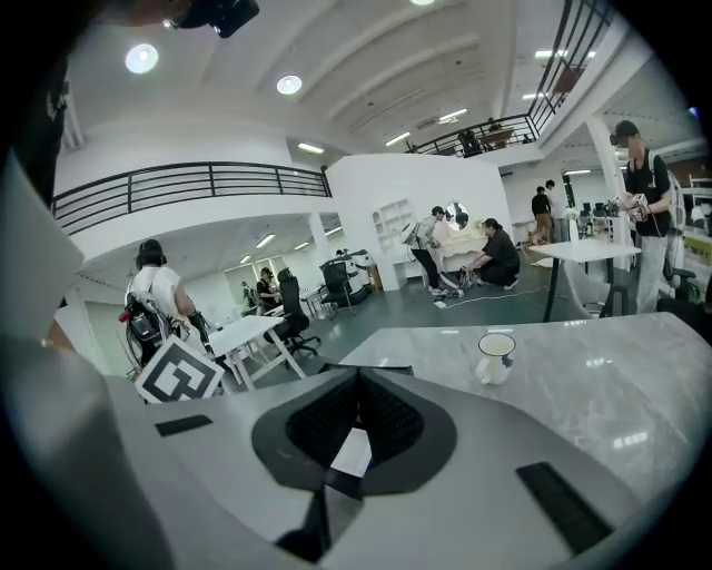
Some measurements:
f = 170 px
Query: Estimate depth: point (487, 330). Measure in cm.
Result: 49.1
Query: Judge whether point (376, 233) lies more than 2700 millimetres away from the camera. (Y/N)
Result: Y
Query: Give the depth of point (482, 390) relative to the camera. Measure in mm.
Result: 299
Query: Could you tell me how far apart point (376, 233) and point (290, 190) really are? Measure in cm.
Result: 241.8
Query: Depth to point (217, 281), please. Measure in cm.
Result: 554.6
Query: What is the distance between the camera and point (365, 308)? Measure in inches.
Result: 123.5
